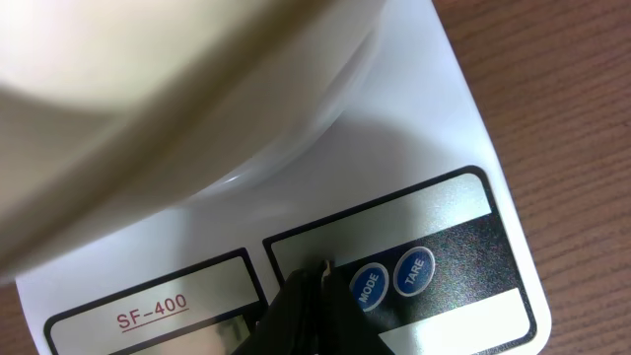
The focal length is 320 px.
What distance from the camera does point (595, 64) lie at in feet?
0.366

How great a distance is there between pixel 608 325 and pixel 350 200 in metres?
0.097

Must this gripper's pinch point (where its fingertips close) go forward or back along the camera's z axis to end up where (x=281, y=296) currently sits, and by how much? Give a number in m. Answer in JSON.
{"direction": "back", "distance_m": 0.017}

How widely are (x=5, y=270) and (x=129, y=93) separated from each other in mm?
67

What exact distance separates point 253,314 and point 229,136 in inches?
2.11

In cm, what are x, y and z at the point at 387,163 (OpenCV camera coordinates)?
(2.0, -0.4, 9.4)

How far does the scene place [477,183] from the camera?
9.3 centimetres

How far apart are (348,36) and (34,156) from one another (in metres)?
0.103

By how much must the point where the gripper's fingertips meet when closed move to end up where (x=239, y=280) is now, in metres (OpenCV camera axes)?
(-0.023, -0.003, 0.000)

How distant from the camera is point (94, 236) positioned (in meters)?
0.097

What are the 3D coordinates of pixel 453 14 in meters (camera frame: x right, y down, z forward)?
(0.050, -0.060, 0.116)

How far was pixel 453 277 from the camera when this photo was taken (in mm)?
94

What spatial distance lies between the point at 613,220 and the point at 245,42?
13.4cm

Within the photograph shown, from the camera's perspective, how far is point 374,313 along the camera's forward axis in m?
0.095

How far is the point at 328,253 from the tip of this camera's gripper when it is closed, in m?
0.012

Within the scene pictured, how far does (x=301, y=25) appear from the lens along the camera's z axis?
0.094 metres

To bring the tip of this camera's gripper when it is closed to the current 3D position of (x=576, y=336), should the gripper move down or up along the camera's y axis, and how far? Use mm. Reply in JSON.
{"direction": "down", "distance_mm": 19}

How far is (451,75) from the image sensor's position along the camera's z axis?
94 millimetres

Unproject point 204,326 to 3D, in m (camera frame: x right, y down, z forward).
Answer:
(-0.034, 0.045, 0.096)

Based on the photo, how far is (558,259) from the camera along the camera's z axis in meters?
0.108

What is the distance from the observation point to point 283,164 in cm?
9.5
